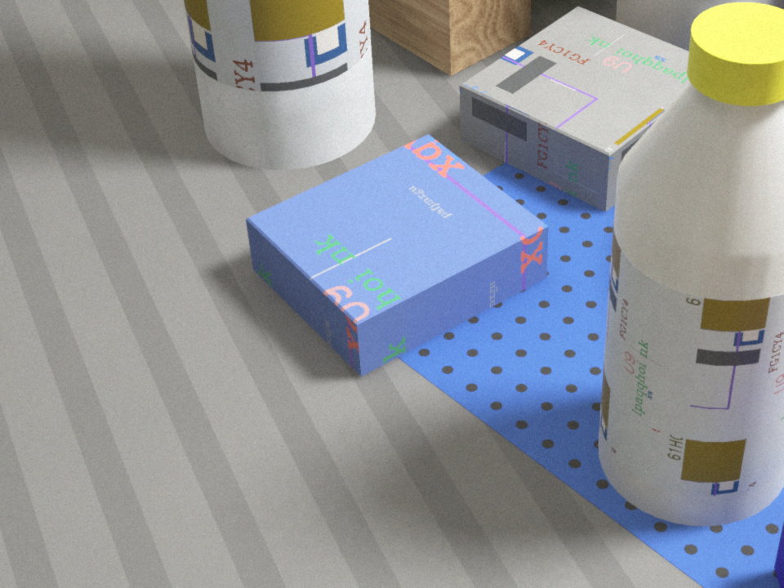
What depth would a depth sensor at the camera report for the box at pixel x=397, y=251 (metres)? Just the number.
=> 0.535
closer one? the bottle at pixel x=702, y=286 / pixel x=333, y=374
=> bottle at pixel x=702, y=286
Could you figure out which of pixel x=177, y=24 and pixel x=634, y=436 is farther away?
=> pixel x=177, y=24
